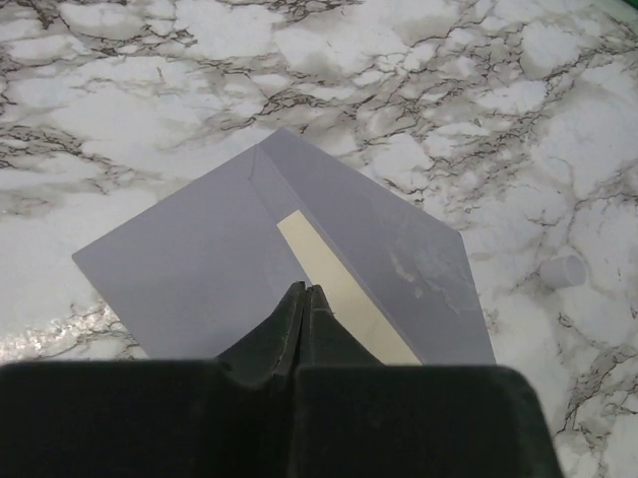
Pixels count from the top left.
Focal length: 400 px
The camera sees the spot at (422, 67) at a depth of 282 millimetres.
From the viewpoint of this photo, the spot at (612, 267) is 293 millimetres away.
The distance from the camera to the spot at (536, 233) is 278 millimetres.
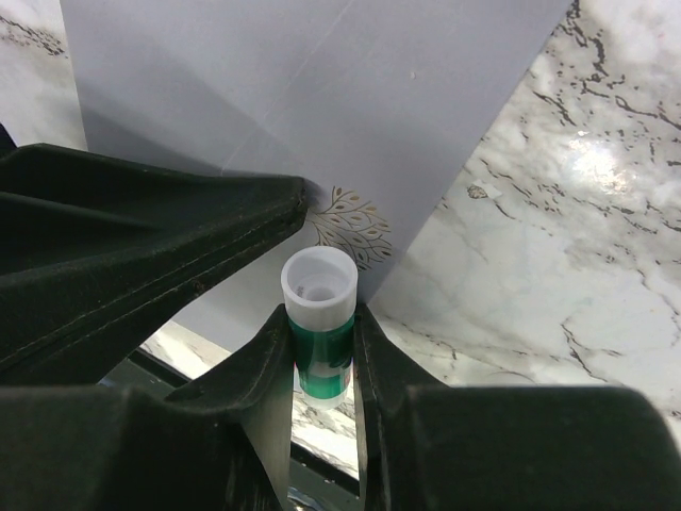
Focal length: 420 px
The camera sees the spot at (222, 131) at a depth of 117 millimetres.
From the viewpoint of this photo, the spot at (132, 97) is 120 millimetres away.
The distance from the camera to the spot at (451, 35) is 81 millimetres.
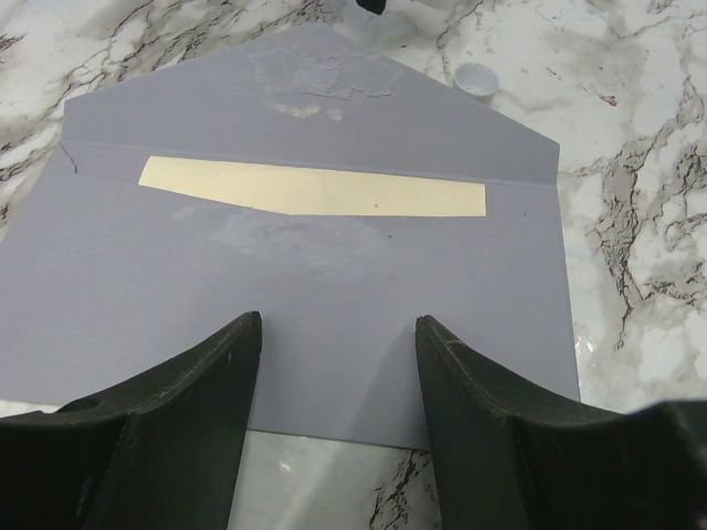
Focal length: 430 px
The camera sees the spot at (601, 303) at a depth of 161 millimetres.
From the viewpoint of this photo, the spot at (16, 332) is 152 millimetres away.
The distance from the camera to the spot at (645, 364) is 151 millimetres.
